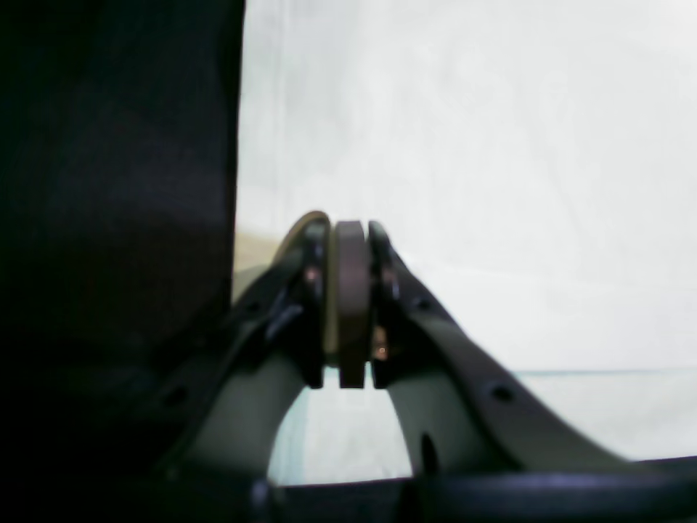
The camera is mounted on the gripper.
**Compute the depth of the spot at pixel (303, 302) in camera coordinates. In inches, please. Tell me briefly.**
3.6in.

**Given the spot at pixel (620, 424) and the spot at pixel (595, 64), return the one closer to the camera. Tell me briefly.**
The spot at pixel (620, 424).

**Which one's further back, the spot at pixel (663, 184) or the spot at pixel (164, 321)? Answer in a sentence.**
The spot at pixel (663, 184) is further away.

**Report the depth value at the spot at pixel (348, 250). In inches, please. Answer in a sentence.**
It's 4.1in away.

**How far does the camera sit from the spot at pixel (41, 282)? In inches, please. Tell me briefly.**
Depth: 5.4in.

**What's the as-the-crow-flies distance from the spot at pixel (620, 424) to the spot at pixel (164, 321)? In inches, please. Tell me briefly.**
About 8.5in, straight-line.

